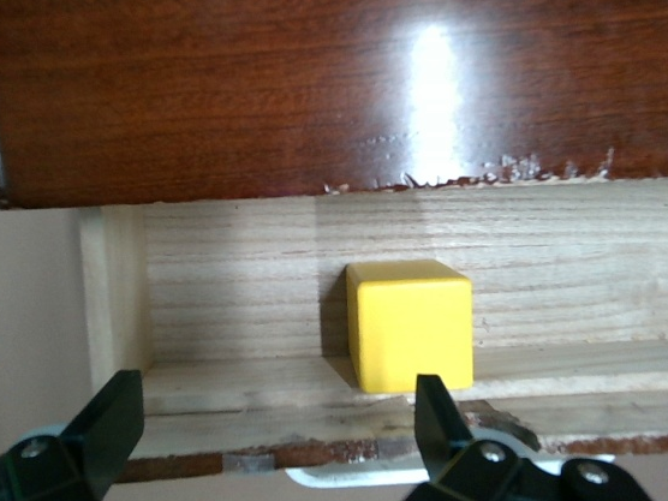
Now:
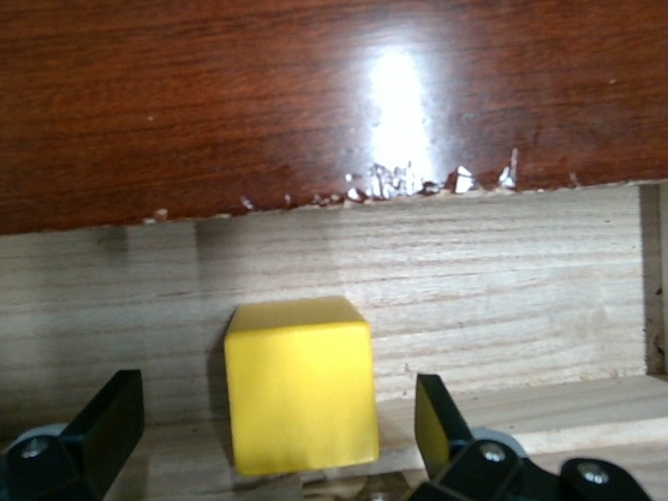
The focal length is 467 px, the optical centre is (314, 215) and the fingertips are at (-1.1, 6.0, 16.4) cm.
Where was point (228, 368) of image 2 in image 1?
[360, 310]
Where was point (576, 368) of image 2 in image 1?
[628, 329]
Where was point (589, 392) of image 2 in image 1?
[640, 349]
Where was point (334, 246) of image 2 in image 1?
[429, 218]
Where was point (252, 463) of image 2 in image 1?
[376, 383]
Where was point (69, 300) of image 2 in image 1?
[210, 254]
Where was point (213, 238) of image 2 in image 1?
[329, 207]
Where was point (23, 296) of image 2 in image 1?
[175, 249]
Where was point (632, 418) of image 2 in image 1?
out of view
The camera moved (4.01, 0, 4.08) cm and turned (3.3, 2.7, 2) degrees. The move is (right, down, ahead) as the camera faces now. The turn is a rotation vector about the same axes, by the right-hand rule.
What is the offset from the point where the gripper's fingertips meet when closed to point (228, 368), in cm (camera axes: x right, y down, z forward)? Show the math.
In image 1: (360, 310)
Lens distortion: small
Without the rotation = (360, 310) rotated by (-3.3, -2.7, -2) degrees = (342, 337)
Shift in x = 342 − 228 = 114 px
Pixels from centre = 342 − 314 = 28 px
Depth = (focal length × move right − pixels from centre × move ahead) ÷ shift = (467 × 4.01 − 28 × 4.08) ÷ 114 = (1872.67 − 114.24) ÷ 114 = 1758.43 ÷ 114 = 15.4 cm
Right of the camera = (x − centre x) × depth ÷ focal length = (228 − 314) × 15.4 ÷ 467 = -2.8 cm
Down from the camera = (y − centre y) × depth ÷ focal length = (368 − 215) × 15.4 ÷ 467 = 5.0 cm
From the fingertips = (right, down, depth) − fingertips = (-2.8, 5.0, 15.4) − (-1.1, 6.0, 16.4) = (-1.7, -1.0, -1.0) cm
Is that point where the fingertips would close? maybe
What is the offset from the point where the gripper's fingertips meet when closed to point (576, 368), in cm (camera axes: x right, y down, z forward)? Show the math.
In image 1: (628, 329)
Lens distortion: small, but the parallax is too slight for a reliable depth
Estimated depth ≈ 21.7 cm
Right of the camera ≈ 12.3 cm
Down from the camera ≈ 7.2 cm
From the fingertips = (right, down, depth) − fingertips = (12.3, 7.2, 21.7) − (-1.1, 6.0, 16.4) = (13.4, 1.2, 5.3) cm
Is that point where the fingertips would close? no
